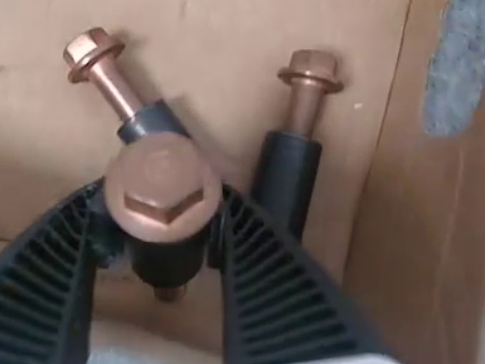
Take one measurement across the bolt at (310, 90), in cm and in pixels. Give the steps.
Physical span ≈ 2.5 cm
Opposite edges: (308, 49), (313, 128)
Span in the image = √((313 - 308)² + (128 - 49)²) = 79 px
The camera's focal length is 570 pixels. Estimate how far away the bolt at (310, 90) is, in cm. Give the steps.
Distance from the camera = focal length × physical span / span in the image = 570 × 2.5 / 79 = 18.0 cm
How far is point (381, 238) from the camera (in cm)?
16.5
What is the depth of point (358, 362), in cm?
7.8
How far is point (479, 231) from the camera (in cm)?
12.6
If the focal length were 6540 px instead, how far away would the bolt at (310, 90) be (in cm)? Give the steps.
Distance from the camera = focal length × physical span / span in the image = 6540 × 2.5 / 79 = 207.0 cm
